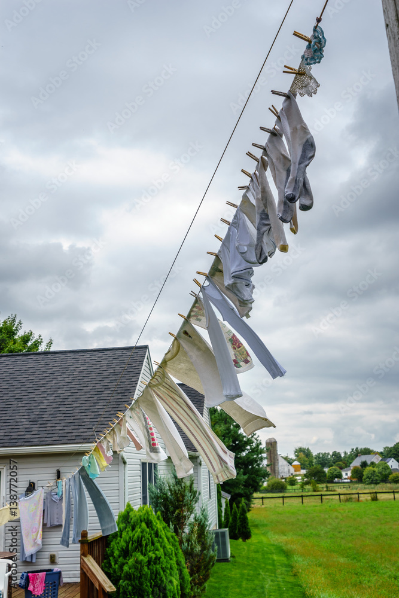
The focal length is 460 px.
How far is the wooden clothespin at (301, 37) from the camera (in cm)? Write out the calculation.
Edges: (293, 32), (311, 41)
True size ≈ 9.7 cm
Apparent size = √((311 - 293)² + (41 - 32)²) = 20 px
Depth = focal length × true size / apparent size = 460 × 9.7 / 20 = 223.1 cm
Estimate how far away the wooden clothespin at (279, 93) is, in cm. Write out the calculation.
Edges: (270, 91), (289, 96)
True size ≈ 10.5 cm
Apparent size = √((289 - 270)² + (96 - 91)²) = 20 px
Depth = focal length × true size / apparent size = 460 × 10.5 / 20 = 241.5 cm
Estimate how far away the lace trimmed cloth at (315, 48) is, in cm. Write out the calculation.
Edges: (320, 26), (304, 65)
True size ≈ 20.5 cm
Apparent size = √((320 - 304)² + (65 - 26)²) = 42 px
Depth = focal length × true size / apparent size = 460 × 20.5 / 42 = 224.5 cm
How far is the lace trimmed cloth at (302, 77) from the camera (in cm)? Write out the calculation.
Edges: (301, 61), (301, 96)
True size ≈ 18.3 cm
Apparent size = 96 - 61 = 35 px
Depth = focal length × true size / apparent size = 460 × 18.3 / 35 = 240.5 cm
